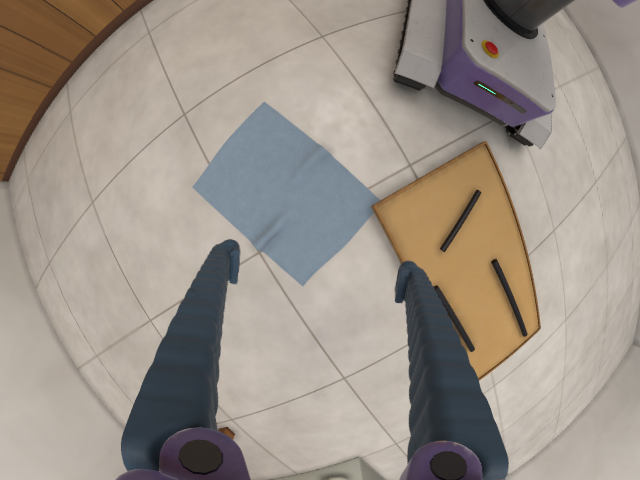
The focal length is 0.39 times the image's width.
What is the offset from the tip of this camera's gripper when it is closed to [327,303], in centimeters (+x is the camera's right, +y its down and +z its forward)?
(2.1, 13.1, 34.5)

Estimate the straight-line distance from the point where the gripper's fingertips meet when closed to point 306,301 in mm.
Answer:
367

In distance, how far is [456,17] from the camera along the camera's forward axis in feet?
1.183

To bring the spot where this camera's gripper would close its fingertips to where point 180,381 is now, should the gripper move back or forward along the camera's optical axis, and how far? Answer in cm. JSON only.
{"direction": "back", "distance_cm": 24.2}

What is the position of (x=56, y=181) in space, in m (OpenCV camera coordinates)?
(-1.048, -0.233, 0.581)

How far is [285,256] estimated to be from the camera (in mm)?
628

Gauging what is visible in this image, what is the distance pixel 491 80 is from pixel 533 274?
0.658 m

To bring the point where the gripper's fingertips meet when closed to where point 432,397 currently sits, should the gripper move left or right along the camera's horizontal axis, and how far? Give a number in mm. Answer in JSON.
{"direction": "right", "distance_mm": 40}

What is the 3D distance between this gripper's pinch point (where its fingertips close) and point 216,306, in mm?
186

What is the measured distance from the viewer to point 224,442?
1.52 inches

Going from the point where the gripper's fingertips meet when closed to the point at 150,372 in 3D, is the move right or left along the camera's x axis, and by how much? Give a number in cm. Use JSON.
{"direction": "left", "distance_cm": 5.1}

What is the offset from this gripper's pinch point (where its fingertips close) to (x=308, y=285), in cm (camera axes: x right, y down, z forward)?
(-2.8, 8.1, 33.8)

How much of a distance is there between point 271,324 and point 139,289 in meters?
0.440

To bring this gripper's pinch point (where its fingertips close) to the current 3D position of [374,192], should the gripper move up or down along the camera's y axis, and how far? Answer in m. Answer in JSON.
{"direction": "up", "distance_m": 0.155}

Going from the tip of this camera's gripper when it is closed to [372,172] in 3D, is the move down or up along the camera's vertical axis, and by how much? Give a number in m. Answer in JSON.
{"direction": "up", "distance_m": 0.205}

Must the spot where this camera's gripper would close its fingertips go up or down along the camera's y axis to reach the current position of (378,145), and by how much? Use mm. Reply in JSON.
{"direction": "up", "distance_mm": 276}

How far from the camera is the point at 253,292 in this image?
0.640 meters

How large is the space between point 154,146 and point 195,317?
0.711m

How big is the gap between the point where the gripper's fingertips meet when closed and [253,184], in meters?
0.387

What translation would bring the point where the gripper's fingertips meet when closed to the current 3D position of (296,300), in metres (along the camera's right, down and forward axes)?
(-0.060, 0.123, 0.343)
